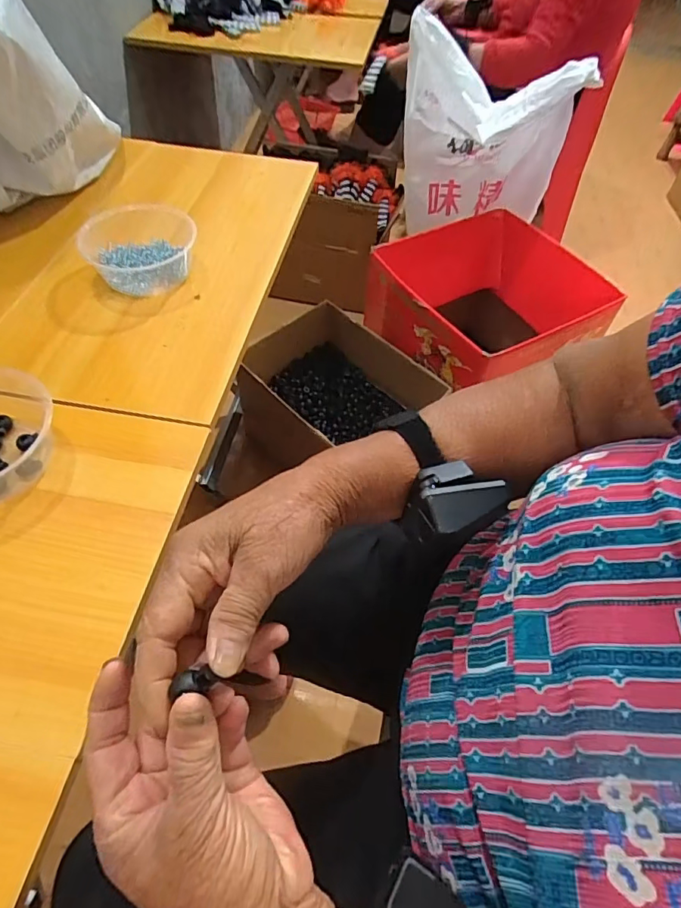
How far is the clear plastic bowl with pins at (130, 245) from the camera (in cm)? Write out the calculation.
Edges: (77, 242), (195, 242)
Real size ≈ 15.3 cm
Apparent size = 195 - 77 = 118 px
Focal length ≈ 490 px
Distance from the camera = focal length * real size / apparent size = 490 * 15.3 / 118 = 63.5 cm
